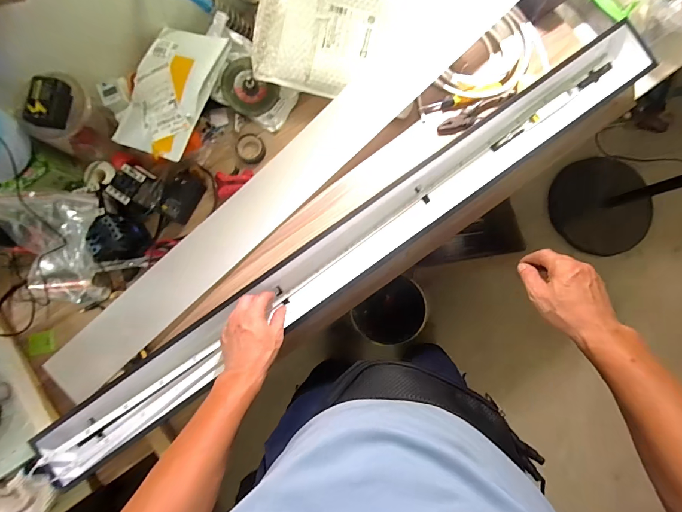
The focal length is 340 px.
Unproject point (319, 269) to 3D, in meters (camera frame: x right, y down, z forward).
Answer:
(-0.039, 0.024, 0.600)

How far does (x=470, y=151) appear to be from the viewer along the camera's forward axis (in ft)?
2.007

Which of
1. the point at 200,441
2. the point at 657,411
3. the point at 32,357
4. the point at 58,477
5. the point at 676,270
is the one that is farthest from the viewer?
the point at 676,270

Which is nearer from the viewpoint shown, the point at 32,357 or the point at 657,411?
the point at 657,411

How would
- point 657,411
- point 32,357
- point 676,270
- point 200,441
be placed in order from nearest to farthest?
point 657,411
point 200,441
point 32,357
point 676,270

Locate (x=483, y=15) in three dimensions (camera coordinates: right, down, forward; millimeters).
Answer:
(260, -439, 617)

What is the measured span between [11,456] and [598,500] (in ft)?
5.725

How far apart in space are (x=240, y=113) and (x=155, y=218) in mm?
253

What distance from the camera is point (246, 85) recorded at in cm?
62.0

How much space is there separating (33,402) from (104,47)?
628 millimetres

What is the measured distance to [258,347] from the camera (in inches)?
18.37

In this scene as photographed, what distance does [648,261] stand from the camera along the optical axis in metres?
1.469

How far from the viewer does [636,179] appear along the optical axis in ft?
4.276

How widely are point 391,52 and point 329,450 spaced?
613 mm

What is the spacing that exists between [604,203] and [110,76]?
1.645 meters

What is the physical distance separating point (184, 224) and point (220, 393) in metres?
0.337

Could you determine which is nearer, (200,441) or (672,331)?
(200,441)

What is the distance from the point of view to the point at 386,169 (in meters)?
0.667

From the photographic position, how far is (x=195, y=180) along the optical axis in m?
0.625

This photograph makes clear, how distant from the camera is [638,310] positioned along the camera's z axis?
150.0 centimetres

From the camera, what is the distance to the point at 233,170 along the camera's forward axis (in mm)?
624

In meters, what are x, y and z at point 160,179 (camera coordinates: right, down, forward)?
(-0.313, -0.132, 0.586)

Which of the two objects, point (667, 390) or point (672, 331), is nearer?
point (667, 390)
